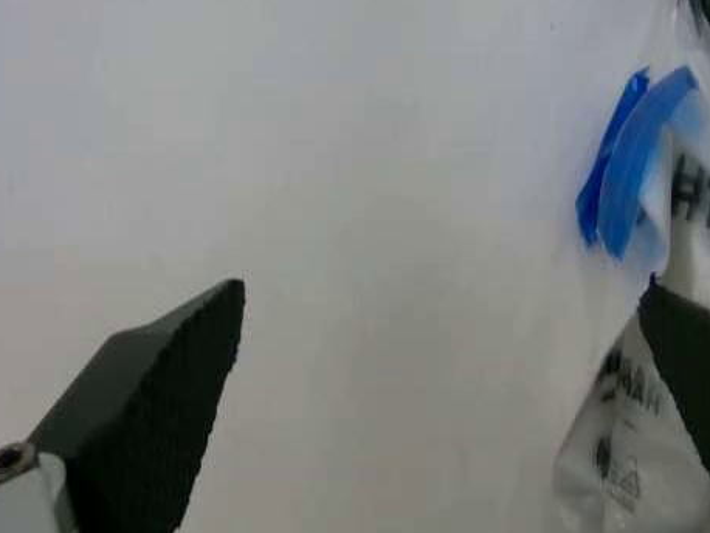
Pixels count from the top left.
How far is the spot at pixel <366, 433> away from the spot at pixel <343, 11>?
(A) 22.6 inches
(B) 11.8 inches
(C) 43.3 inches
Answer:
B
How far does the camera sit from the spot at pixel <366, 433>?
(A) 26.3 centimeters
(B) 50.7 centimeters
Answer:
B
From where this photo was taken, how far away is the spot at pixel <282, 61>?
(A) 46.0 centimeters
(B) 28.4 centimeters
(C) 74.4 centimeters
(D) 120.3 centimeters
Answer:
A
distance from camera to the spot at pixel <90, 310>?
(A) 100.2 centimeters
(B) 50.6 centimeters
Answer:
B
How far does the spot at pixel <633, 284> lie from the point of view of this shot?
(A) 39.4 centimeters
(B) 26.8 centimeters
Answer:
A
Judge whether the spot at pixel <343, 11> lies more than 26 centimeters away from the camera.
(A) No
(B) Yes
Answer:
B
